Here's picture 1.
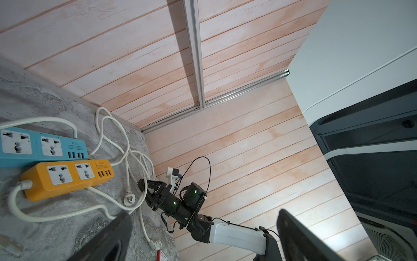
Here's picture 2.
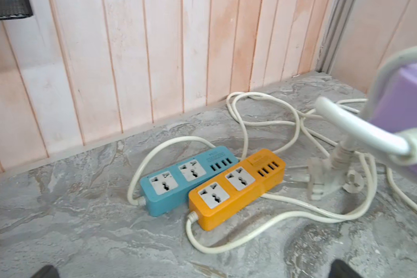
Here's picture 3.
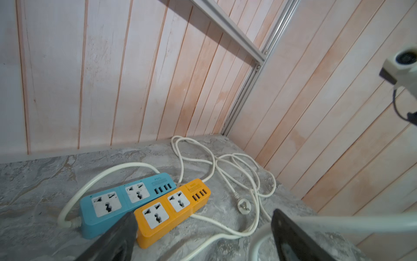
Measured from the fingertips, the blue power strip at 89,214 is 8.2 inches away.
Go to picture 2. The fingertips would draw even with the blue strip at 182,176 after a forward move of 10.5 inches.
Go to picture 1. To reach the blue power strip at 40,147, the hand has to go left.
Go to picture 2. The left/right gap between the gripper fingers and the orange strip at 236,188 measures 2.4 inches to the right.
